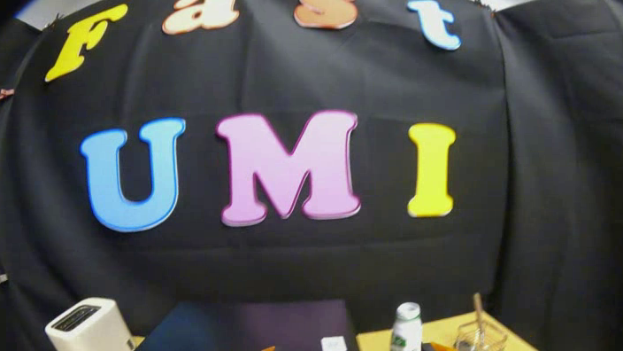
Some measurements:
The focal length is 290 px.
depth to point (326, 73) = 0.847 m
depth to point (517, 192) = 0.881 m
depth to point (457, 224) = 0.875 m
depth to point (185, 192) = 0.751 m
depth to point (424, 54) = 0.913 m
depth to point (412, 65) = 0.900 m
